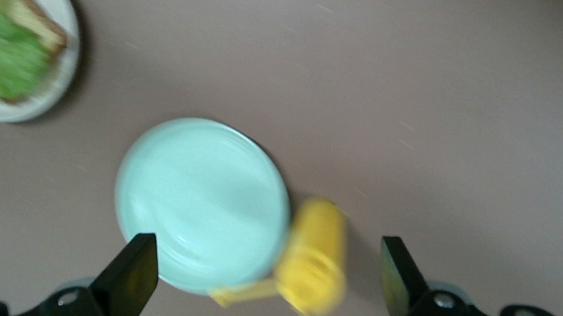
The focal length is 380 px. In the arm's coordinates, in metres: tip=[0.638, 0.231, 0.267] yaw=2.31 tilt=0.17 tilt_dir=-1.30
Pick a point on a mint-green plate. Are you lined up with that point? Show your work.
Mint-green plate: pixel (200, 187)
Going straight down, the gripper lands at: (321, 148)
Gap right in the image ~ -0.144 m
Gap up in the image ~ -0.047 m
Image right, in the arm's axes = (cos(yaw), sin(yaw)) = (cos(2.31), sin(2.31)) = (-0.674, 0.739)
Image up, in the arm's axes = (-sin(yaw), cos(yaw)) = (-0.739, -0.674)
Move = gap right * image right + gap up * image up = -0.144 * (-0.674, 0.739) + (-0.047) * (-0.739, -0.674) = (0.132, -0.075) m
Goal = tip + move = (0.638, 0.231) + (0.132, -0.075) = (0.770, 0.156) m
Length of the move = sqrt(0.132**2 + (-0.075)**2) = 0.152 m
Lined up (within 0.02 m)? 0.152 >= 0.02, so no
